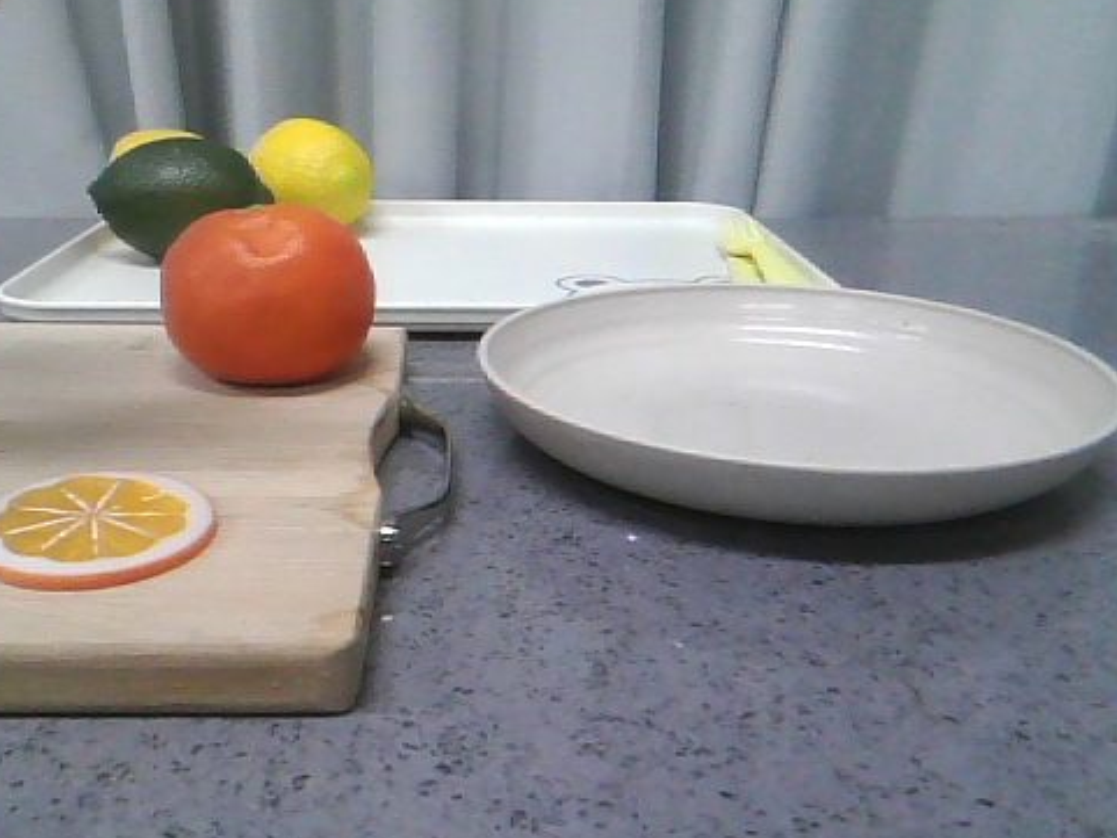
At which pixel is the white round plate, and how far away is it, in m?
(962, 405), 0.396 m
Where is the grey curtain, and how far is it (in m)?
(790, 89), 0.734 m
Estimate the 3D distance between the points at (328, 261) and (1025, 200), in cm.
60.9
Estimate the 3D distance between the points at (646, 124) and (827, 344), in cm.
35.4
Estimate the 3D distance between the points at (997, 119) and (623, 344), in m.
0.484
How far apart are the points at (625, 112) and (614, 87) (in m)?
0.017
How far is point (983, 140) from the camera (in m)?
0.777
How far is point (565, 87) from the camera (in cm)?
73.7
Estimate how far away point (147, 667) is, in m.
0.231
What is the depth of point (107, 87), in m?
0.794
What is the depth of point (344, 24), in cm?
81.1
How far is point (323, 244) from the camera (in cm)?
36.2
